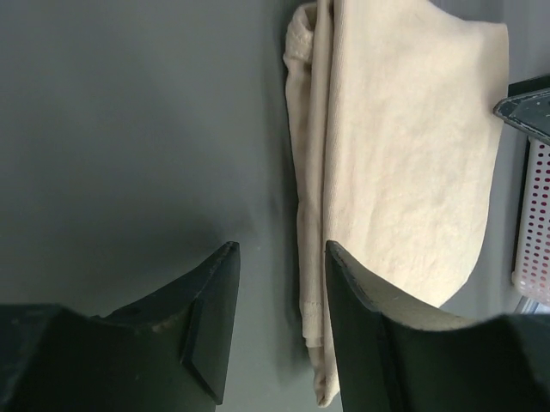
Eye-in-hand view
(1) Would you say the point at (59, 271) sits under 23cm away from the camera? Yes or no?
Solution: Yes
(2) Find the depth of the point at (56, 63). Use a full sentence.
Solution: In camera coordinates, the point at (56, 63) has a depth of 10.1cm.
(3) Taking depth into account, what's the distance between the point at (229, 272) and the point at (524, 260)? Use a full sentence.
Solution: Between the point at (229, 272) and the point at (524, 260), the distance is 54.2cm.
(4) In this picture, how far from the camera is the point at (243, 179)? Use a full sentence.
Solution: Looking through the camera, the point at (243, 179) is about 15.4cm away.
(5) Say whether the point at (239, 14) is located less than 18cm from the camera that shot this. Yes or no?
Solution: Yes
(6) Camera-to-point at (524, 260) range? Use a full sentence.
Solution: The estimated depth of the point at (524, 260) from the camera is 49.8cm.
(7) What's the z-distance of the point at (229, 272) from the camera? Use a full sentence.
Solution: Seen from the camera, the point at (229, 272) lies at a depth of 12.2cm.
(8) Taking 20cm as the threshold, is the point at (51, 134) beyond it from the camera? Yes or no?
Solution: No
